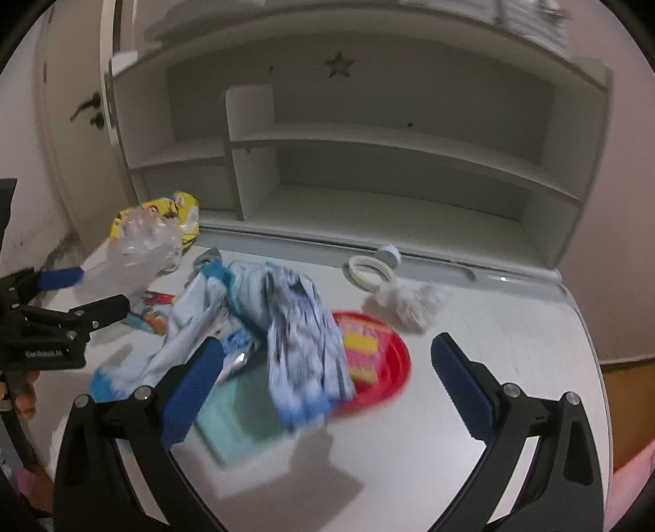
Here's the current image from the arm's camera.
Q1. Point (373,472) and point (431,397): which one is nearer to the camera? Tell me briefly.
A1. Comparing how far point (373,472) and point (431,397) are from the camera, the nearer is point (373,472).

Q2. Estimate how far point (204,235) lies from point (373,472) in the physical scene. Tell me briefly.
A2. The estimated distance from point (204,235) to point (373,472) is 34.7 cm.

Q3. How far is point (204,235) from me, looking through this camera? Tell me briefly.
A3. In this image, the depth of point (204,235) is roughly 33.6 cm.

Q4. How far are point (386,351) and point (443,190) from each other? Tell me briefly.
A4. In the real scene, point (386,351) and point (443,190) are separated by 32.6 cm, point to point.

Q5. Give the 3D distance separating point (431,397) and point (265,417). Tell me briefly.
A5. Point (265,417) lies at a distance from point (431,397) of about 12.6 cm.

